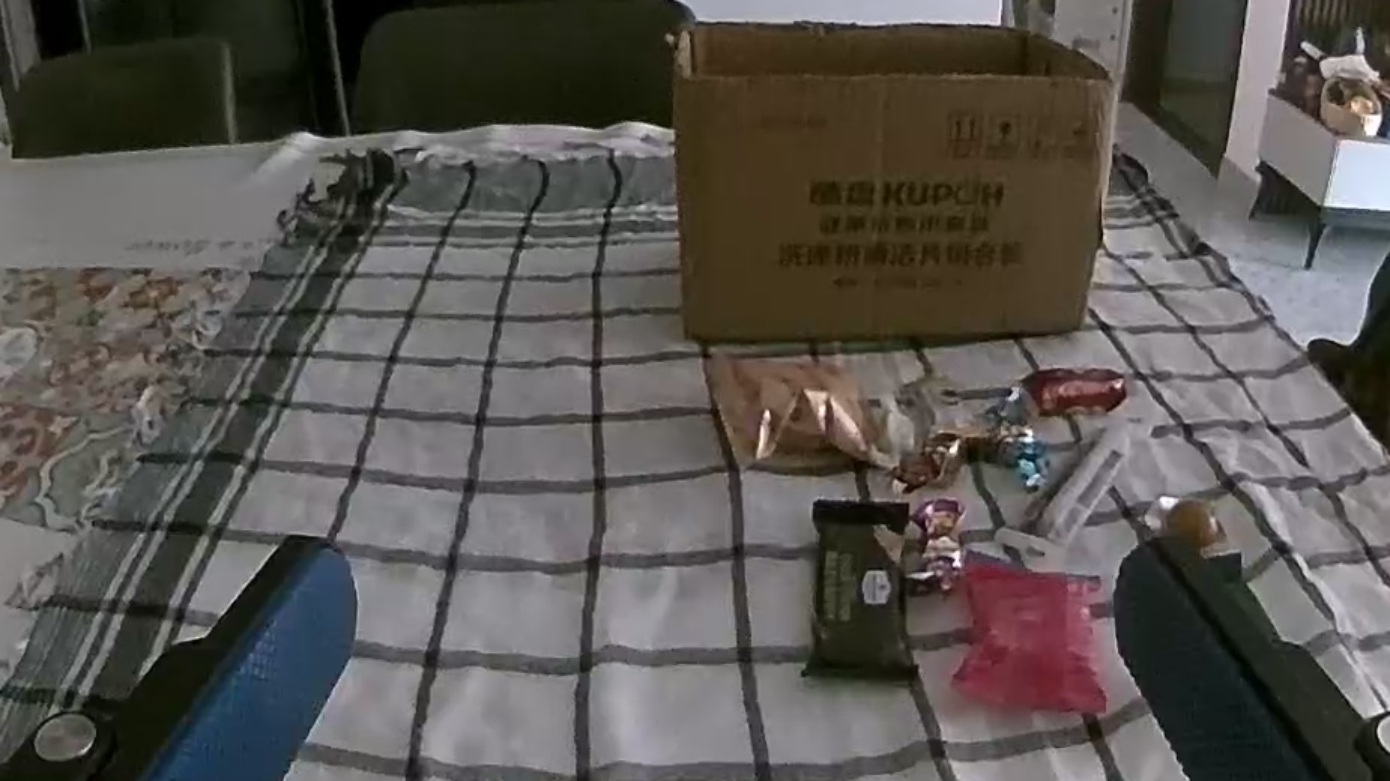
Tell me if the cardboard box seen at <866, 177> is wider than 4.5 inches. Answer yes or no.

Yes

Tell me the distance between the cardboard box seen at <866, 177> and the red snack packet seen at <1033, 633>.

9.6 inches

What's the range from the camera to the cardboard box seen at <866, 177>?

18.2 inches

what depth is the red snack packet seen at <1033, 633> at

11.8 inches

